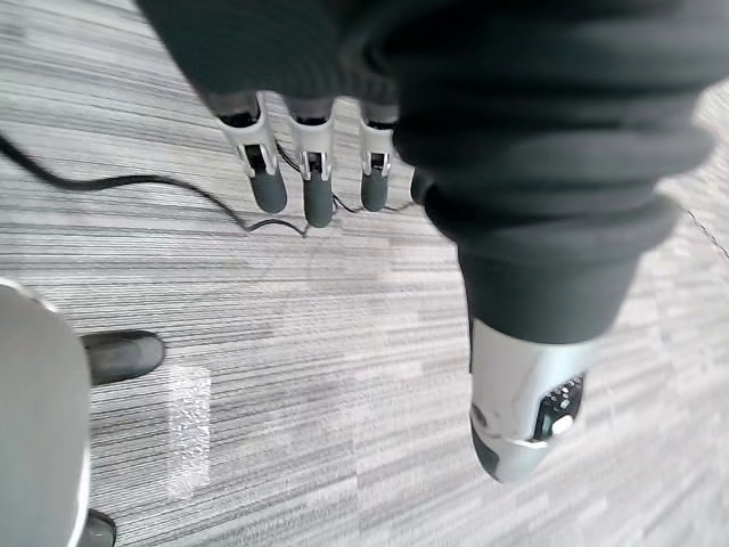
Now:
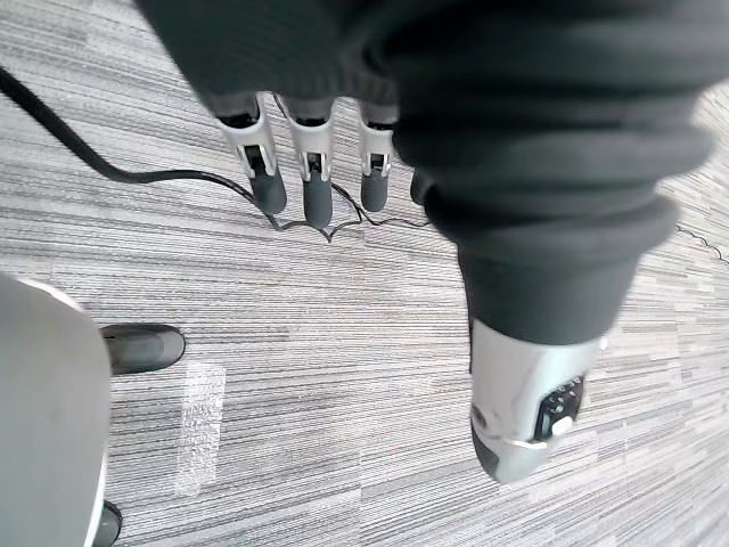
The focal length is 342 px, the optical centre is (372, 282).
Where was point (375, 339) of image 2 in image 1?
[360, 327]
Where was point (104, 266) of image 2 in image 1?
[71, 274]
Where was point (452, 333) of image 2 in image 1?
[438, 316]
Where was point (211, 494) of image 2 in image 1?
[205, 495]
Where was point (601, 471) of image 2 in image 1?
[590, 438]
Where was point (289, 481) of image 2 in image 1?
[284, 475]
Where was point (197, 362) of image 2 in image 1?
[179, 366]
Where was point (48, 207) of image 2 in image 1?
[4, 218]
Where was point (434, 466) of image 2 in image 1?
[428, 447]
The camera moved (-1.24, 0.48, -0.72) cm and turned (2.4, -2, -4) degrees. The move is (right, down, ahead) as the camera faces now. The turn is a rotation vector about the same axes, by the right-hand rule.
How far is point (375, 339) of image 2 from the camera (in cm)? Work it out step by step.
Same point in image 1: (360, 327)
Lens distortion: small
Corrected for the turn = (360, 327) rotated by (-2.4, 2, 4) degrees = (368, 341)
Parallax in x = 368 - 375 = -7 px, too small to triangulate
Depth ~ 69.9 cm
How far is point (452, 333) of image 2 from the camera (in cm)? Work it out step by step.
Same point in image 1: (438, 316)
Lens distortion: small
Corrected for the turn = (438, 316) rotated by (-2.4, 2, 4) degrees = (448, 336)
Parallax in x = 448 - 452 = -4 px, too small to triangulate
Depth ~ 79.7 cm
